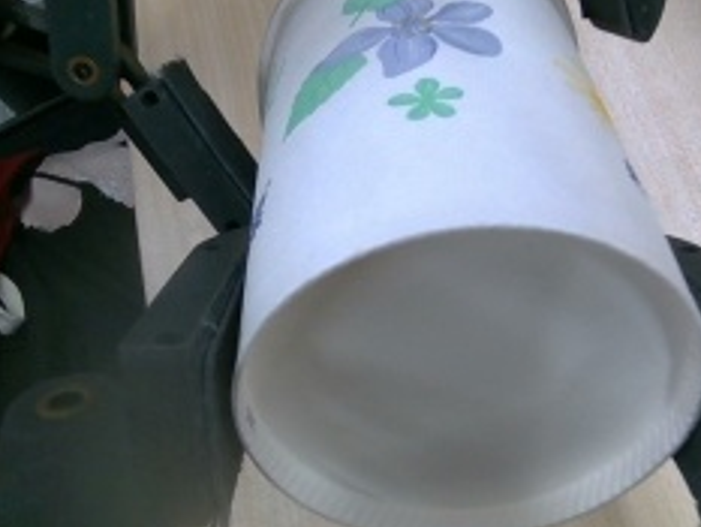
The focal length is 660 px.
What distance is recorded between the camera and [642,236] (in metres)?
0.06

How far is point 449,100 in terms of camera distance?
2.54 inches

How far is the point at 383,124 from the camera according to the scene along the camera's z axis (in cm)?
6.4

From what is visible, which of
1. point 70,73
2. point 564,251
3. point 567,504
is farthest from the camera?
point 70,73

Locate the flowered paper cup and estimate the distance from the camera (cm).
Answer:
(455,251), 5.4 cm

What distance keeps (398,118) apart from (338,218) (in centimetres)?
1.4

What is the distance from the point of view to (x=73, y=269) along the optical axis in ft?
0.99

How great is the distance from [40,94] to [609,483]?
0.50m

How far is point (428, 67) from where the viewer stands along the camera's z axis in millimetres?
70

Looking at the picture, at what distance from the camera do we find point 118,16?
109mm

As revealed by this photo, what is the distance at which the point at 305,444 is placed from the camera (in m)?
0.07

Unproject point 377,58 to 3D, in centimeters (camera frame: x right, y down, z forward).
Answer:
(0.3, -2.4, 7.4)

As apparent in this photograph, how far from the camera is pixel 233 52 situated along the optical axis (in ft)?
0.70

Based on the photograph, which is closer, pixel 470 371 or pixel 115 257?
pixel 470 371

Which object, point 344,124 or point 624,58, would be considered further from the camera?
point 624,58

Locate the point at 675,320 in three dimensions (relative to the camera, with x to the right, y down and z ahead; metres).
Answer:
(0.030, 0.005, 0.060)

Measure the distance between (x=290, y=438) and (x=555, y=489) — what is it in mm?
30

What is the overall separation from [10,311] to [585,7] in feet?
0.84
